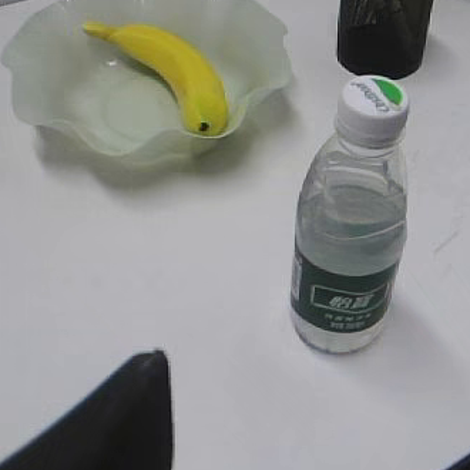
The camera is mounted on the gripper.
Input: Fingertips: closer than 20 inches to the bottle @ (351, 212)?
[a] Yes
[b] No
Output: a
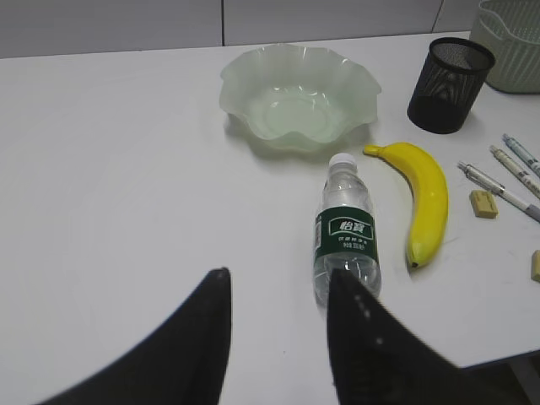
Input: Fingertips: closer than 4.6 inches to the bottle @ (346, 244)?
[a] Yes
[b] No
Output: b
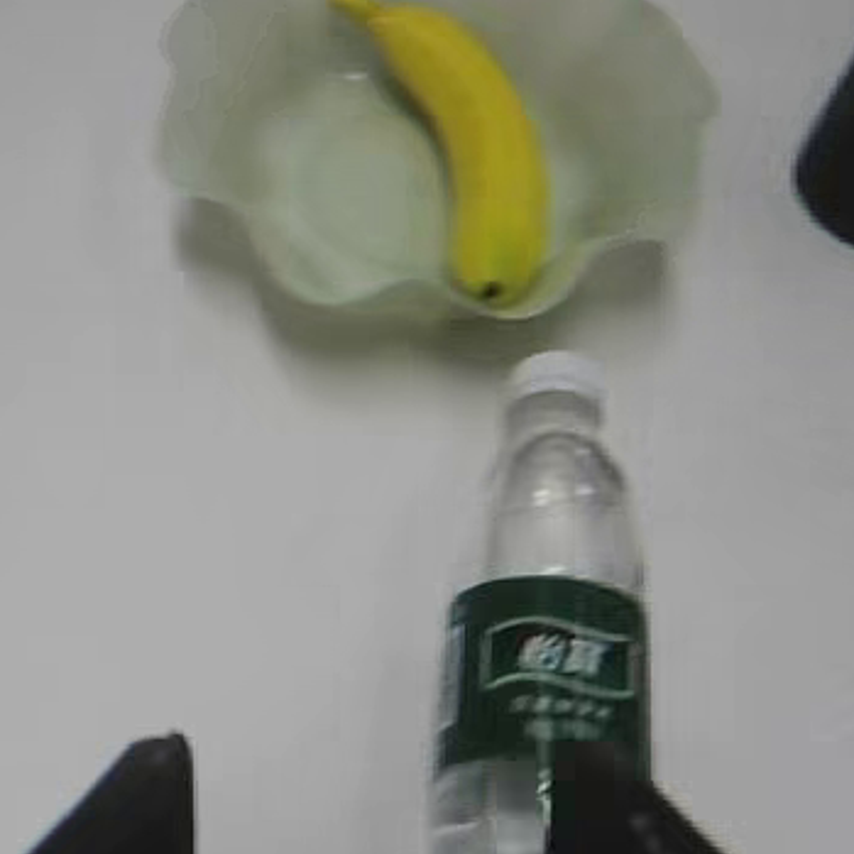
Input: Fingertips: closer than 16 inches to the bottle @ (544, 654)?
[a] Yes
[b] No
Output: a
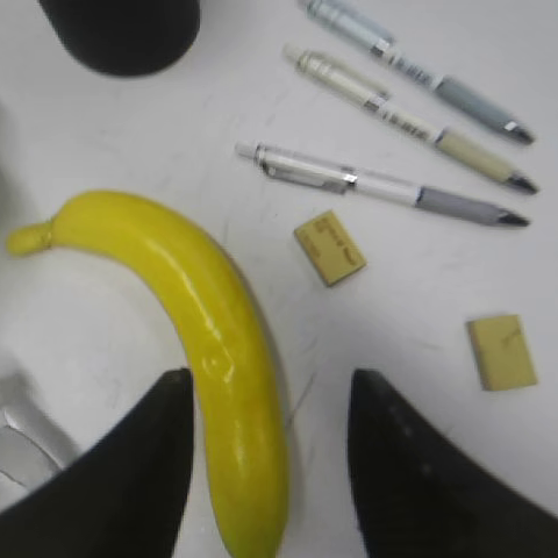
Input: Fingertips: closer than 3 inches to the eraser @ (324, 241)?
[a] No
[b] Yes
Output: a
